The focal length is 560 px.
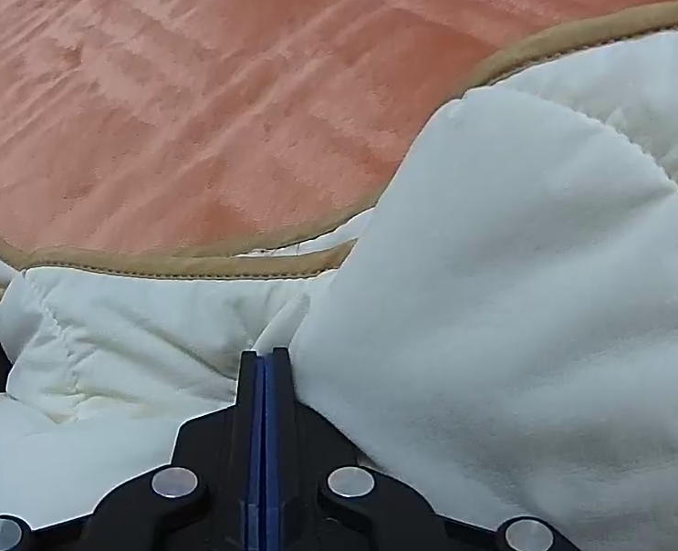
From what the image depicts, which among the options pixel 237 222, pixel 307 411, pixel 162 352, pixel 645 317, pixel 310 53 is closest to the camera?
pixel 645 317

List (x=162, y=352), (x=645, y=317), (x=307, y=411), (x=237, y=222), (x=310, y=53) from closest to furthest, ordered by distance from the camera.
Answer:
(x=645, y=317) < (x=307, y=411) < (x=162, y=352) < (x=237, y=222) < (x=310, y=53)

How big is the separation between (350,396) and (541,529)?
0.143 feet

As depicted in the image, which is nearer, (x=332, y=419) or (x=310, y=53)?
(x=332, y=419)

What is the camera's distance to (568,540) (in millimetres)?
70

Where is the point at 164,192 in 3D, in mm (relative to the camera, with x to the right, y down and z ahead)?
(-51, -24, 159)

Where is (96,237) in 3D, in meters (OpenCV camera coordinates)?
(-0.071, -0.011, 0.156)

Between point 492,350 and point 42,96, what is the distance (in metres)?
0.208

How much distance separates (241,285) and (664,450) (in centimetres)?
9.1

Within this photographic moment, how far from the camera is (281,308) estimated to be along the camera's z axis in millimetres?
121

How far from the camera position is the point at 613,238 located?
7.9 cm

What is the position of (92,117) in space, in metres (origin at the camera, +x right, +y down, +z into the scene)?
(-0.089, -0.057, 0.188)

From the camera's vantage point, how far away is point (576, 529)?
0.076 meters

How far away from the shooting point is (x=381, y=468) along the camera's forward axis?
0.097 meters

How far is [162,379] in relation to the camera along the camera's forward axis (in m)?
0.123

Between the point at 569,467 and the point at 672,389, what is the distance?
0.020m

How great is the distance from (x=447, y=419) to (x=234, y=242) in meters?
0.075

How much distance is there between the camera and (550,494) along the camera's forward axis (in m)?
0.080

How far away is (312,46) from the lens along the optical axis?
0.588 feet

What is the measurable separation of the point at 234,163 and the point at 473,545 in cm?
12.1

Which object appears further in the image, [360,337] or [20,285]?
[20,285]

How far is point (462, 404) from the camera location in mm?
90

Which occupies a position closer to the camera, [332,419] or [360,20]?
[332,419]
